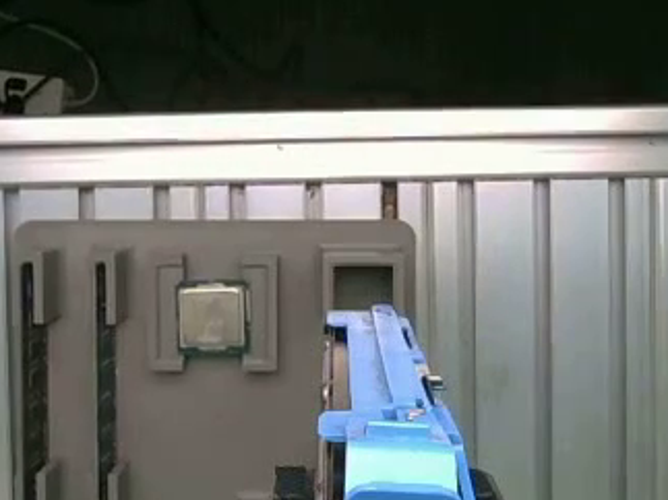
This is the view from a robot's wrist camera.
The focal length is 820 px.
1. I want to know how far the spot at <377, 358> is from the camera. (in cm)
19.1 cm.
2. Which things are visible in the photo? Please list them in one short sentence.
The photo shows a grey holder, a square metal-topped chip, two dark upright strips in slots, a blue mechanical part, a metal surface and some cables.
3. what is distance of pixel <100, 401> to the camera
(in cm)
42.0 cm.
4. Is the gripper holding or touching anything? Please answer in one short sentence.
It is not clear from this view whether the gripper is holding or touching anything.
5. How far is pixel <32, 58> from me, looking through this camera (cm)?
124.3 cm.
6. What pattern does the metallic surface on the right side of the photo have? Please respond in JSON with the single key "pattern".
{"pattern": "parallel grooves"}
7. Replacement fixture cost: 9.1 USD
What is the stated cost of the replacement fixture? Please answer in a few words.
9.1 USD
